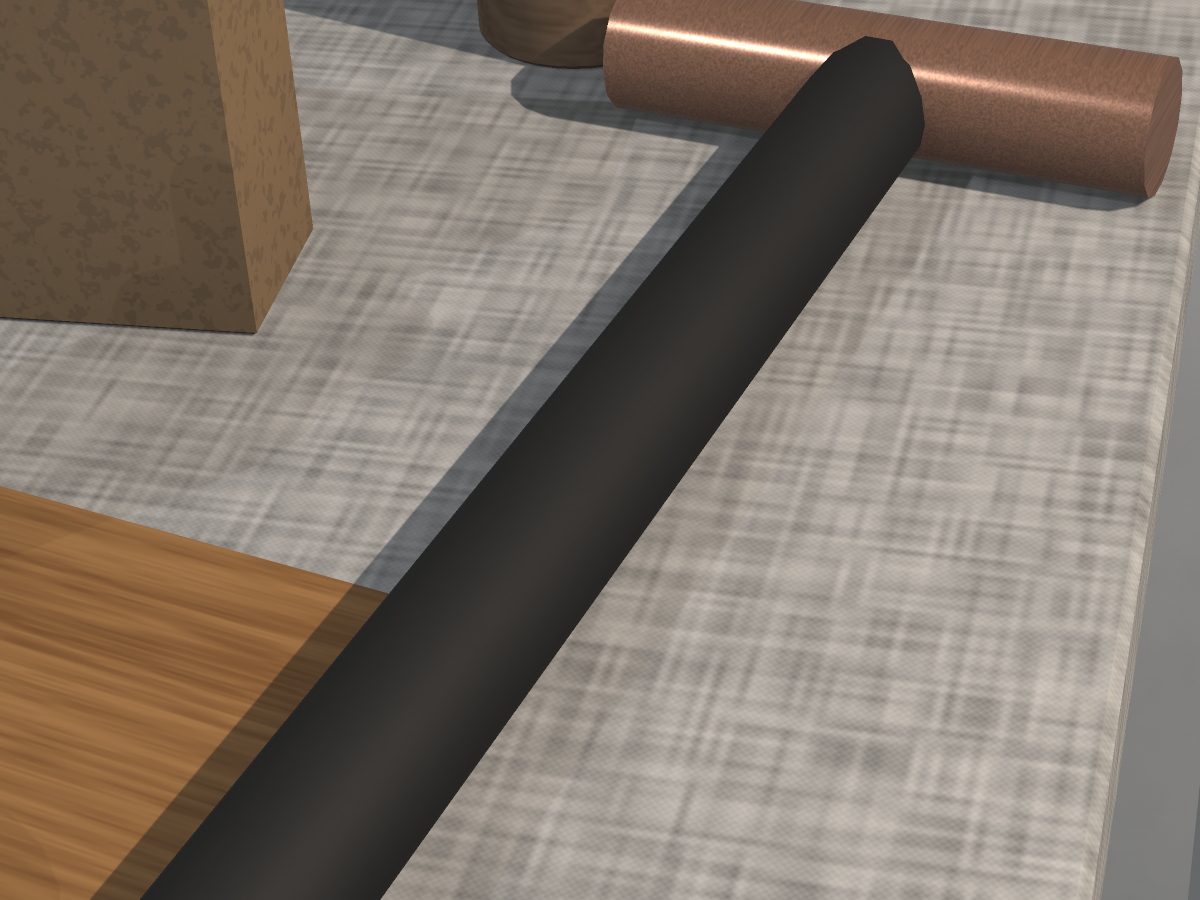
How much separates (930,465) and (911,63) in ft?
0.333

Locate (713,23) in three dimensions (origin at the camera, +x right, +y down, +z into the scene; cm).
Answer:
(2.2, -8.4, 52.3)

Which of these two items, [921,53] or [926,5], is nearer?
[921,53]

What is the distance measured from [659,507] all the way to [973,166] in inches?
5.10

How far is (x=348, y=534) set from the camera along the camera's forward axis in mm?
433

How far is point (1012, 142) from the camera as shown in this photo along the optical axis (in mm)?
502

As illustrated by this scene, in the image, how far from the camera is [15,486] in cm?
44.9

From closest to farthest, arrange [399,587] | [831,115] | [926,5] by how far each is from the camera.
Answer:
[399,587] → [831,115] → [926,5]

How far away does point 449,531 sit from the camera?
392 mm

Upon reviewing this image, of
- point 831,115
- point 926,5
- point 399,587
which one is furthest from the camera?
point 926,5

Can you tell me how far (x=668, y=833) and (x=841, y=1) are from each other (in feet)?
0.864

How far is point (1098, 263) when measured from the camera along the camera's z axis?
0.489 meters

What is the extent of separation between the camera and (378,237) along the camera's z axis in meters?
0.510

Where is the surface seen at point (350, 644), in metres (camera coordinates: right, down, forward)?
(-0.035, 0.027, 0.375)

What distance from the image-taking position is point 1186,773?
1.189 m

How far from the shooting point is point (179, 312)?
48.3 cm

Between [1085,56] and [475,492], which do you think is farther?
[1085,56]

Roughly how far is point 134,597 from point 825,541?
0.360 ft

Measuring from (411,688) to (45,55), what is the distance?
0.505 feet

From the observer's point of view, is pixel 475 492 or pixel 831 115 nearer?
pixel 475 492

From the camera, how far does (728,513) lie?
17.01 inches

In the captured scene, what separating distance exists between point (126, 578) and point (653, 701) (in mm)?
91

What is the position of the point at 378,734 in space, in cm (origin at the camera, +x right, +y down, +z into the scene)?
(-3.0, 3.8, 35.6)
